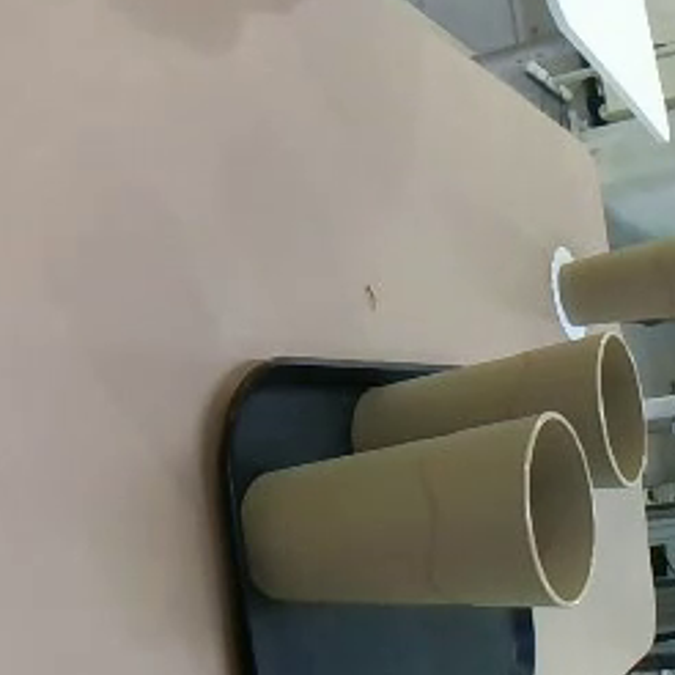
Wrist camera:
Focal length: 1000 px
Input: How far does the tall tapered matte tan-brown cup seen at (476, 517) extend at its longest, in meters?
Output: 0.169m
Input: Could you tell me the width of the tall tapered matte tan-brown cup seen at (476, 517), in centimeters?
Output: 7.1cm
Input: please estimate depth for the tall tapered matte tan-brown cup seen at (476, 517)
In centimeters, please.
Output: 41.0cm
